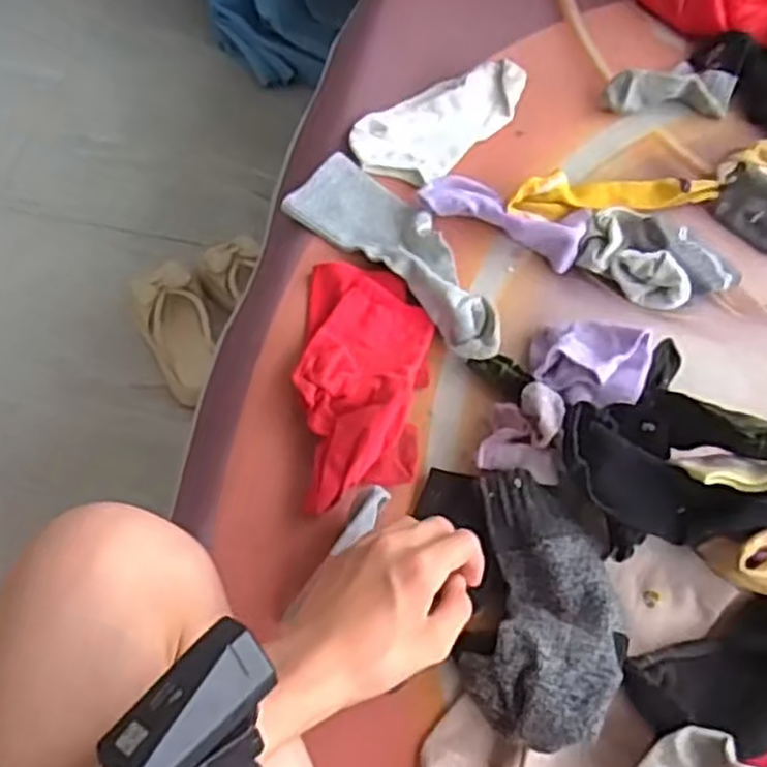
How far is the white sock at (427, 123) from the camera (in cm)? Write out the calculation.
Endpoints: (352, 153), (527, 76)
Real size ≈ 17.1 cm
Size in pixels = √((527 − 352)² + (153 − 76)²) = 191 px
Focal length ≈ 820 px
Distance = focal length × real size ÷ size in pixels = 820 × 17.1 ÷ 191 = 73.4 cm
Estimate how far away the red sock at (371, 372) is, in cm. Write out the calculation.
Endpoints: (351, 263), (317, 514)
Real size ≈ 18.2 cm
Size in pixels = √((351 − 317)² + (514 − 263)²) = 253 px
Distance = focal length × real size ÷ size in pixels = 820 × 18.2 ÷ 253 = 59.0 cm
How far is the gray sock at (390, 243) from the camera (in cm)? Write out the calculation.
Endpoints: (297, 188), (499, 352)
Real size ≈ 20.9 cm
Size in pixels = √((499 − 297)² + (352 − 188)²) = 260 px
Distance = focal length × real size ÷ size in pixels = 820 × 20.9 ÷ 260 = 65.9 cm
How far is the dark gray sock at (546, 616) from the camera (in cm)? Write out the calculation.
Endpoints: (557, 489), (524, 747)
Real size ≈ 16.1 cm
Size in pixels = √((557 − 524)² + (747 − 489)²) = 260 px
Distance = focal length × real size ÷ size in pixels = 820 × 16.1 ÷ 260 = 50.8 cm
